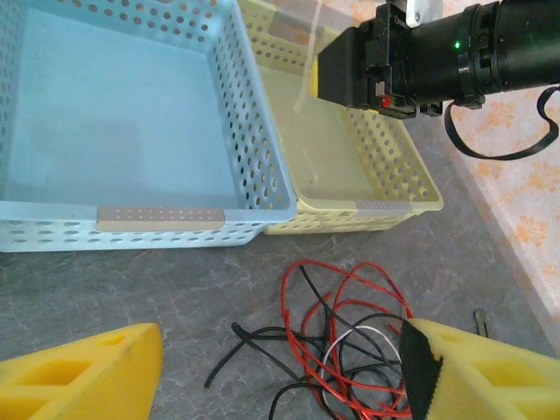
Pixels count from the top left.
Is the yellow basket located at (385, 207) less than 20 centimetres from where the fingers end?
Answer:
nope
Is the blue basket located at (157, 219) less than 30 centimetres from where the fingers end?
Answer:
yep
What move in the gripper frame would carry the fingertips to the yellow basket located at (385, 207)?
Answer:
10.1 centimetres right; 7.0 centimetres down; 23.2 centimetres forward
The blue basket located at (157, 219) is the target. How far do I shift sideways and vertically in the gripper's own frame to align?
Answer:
7.6 centimetres left; 2.6 centimetres down
